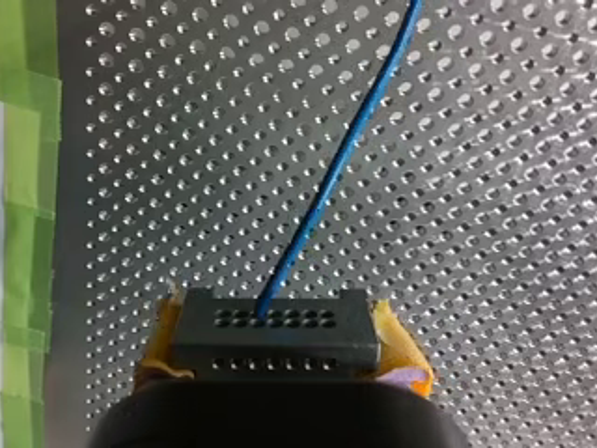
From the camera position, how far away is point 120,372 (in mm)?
513

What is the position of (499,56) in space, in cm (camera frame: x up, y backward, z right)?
(10.7, -37.2, 12.8)

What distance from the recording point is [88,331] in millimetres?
491

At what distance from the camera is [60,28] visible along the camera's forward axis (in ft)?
1.21

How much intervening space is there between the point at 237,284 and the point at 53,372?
0.690 ft

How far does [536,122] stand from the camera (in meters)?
0.39

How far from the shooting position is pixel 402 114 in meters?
0.39

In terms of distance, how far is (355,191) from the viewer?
41.6 centimetres

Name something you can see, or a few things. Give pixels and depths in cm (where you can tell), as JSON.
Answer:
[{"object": "blue cable", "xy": [336, 176]}, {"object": "perforated table", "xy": [523, 232], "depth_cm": 42.6}]

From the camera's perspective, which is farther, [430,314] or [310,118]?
[430,314]

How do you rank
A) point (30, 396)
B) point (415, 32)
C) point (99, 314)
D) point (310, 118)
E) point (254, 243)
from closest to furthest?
point (415, 32) → point (310, 118) → point (254, 243) → point (99, 314) → point (30, 396)

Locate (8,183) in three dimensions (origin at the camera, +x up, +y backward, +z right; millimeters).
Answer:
(31, -424, -223)

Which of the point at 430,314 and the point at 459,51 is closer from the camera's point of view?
the point at 459,51

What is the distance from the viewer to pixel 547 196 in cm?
41.2

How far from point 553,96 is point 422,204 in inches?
4.27

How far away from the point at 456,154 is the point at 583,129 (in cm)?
8.2

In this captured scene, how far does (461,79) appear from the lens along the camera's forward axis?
376 millimetres

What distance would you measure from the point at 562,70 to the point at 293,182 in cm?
19.0
